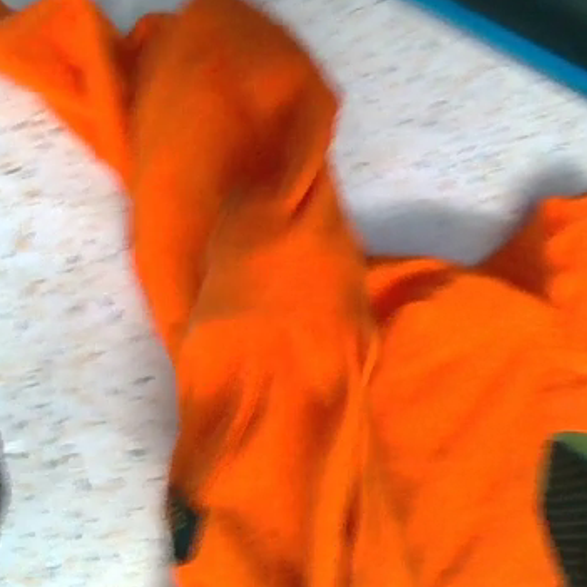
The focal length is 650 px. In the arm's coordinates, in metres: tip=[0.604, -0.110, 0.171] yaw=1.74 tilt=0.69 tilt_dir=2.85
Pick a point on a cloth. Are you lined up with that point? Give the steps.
Cloth: pixel (316, 502)
Where the gripper would land if lowered vertically: (123, 372)
Error right in the image ≈ 0.049 m
Error up in the image ≈ -0.034 m
Image right, in the arm's axes = (cos(yaw), sin(yaw)) = (cos(1.74), sin(1.74)) = (-0.168, 0.986)
Image up, in the arm's axes = (-sin(yaw), cos(yaw)) = (-0.986, -0.168)
Move = error right × image right + error up × image up = 0.049 × (-0.168, 0.986) + (-0.034) × (-0.986, -0.168) = (0.025, 0.054) m
Target = tip + move = (0.604, -0.110) + (0.025, 0.054) = (0.629, -0.056) m
Length of the move = √(0.025² + 0.054²) = 0.060 m
Lined up (within 0.02 m)? 0.060 ≥ 0.02, so no
